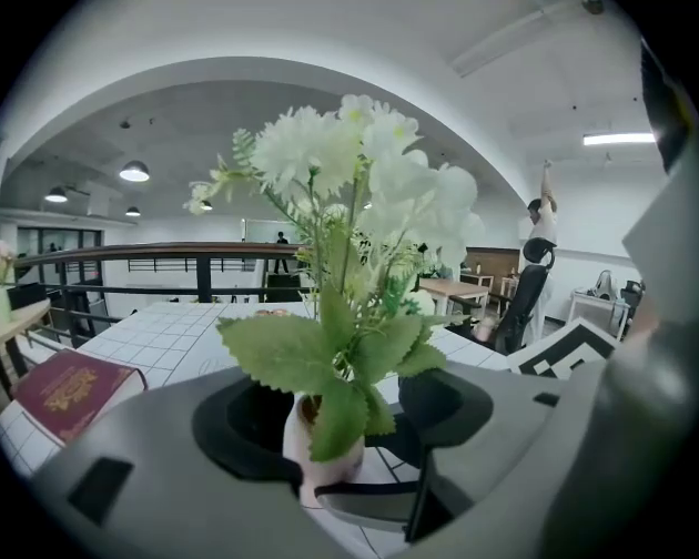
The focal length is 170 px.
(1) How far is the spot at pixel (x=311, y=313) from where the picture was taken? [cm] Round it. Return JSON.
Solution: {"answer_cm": 56}
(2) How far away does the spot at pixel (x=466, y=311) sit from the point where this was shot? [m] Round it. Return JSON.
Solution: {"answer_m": 1.02}
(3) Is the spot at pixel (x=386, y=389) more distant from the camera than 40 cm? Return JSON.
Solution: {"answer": false}
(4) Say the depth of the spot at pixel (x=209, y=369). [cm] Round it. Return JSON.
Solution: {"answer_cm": 23}
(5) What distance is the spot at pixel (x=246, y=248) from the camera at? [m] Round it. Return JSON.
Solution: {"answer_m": 0.69}
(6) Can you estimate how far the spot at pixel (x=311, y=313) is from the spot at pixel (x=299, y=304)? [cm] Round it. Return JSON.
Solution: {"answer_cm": 11}
